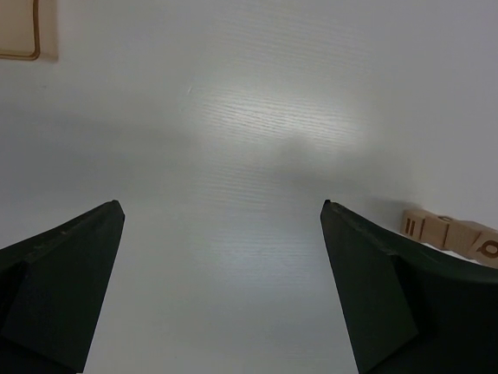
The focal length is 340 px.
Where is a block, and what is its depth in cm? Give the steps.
Position in the image: (435, 226)
Endpoints: (423, 227), (446, 233)
Apparent size = sqrt((446 - 423)^2 + (233 - 227)^2) = 24 px
True size: about 2.4 cm
Distance from the camera = focal length * true size / apparent size = 340 * 2.4 / 24 = 34.0 cm
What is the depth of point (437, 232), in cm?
35.4
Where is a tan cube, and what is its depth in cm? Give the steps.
Position in the image: (414, 217)
Endpoints: (404, 214), (422, 226)
Apparent size = sqrt((422 - 404)^2 + (226 - 214)^2) = 22 px
True size: about 2.4 cm
Distance from the camera = focal length * true size / apparent size = 340 * 2.4 / 22 = 37.1 cm
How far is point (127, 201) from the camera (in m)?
0.322
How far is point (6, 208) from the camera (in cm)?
29.8
